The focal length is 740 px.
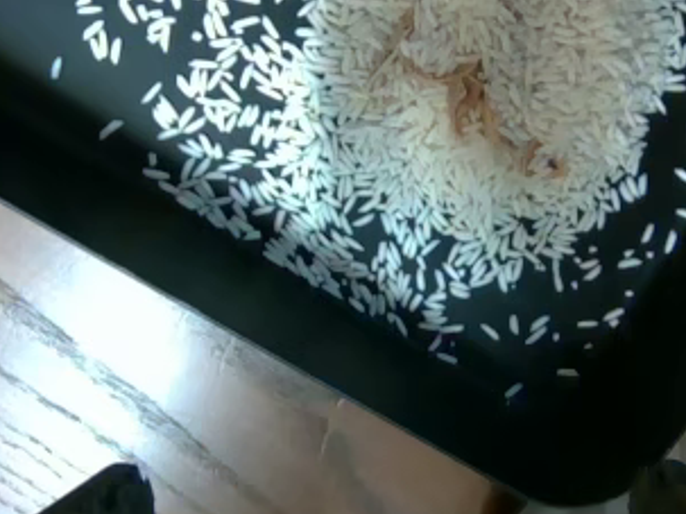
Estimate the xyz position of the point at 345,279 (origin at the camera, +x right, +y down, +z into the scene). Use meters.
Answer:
(0.001, 0.006, 0.208)

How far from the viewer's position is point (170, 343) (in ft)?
0.703

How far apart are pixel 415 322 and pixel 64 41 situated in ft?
0.392

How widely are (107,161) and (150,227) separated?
2.2 cm

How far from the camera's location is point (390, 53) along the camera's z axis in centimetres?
18.9

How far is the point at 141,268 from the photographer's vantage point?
168 millimetres

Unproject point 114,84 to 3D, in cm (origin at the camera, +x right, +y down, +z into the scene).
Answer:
(-5.9, -4.4, 19.2)

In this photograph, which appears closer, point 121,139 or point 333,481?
point 121,139

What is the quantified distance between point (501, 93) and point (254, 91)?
6.5cm

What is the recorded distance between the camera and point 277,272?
0.674 feet

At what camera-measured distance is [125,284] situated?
0.209 metres

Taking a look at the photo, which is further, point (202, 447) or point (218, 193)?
point (202, 447)

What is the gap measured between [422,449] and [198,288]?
0.093 m

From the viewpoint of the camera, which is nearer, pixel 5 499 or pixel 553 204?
pixel 553 204

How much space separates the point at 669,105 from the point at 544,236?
0.050 m

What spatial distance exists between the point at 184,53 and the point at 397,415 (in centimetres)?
10.6

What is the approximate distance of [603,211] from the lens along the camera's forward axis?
8.09 inches

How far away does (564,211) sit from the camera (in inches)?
8.05

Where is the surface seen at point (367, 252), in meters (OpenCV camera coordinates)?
(0.007, -0.001, 0.206)

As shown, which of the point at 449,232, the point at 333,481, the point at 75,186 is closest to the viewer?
the point at 75,186

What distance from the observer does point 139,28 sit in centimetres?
18.9

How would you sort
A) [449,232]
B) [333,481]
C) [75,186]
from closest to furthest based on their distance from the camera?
[75,186], [449,232], [333,481]

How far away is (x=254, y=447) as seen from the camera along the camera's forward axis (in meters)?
0.224
